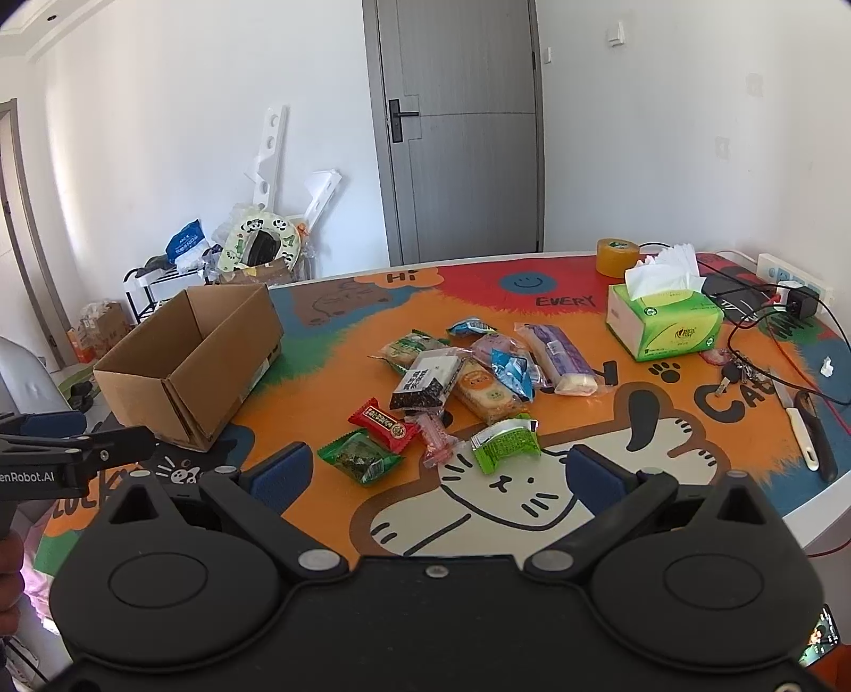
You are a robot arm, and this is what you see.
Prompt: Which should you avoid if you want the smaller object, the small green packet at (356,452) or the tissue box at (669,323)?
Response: the tissue box

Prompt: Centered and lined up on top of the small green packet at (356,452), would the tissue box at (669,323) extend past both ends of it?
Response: yes

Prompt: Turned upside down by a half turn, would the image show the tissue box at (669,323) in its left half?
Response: yes

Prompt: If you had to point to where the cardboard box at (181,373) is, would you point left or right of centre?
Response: left

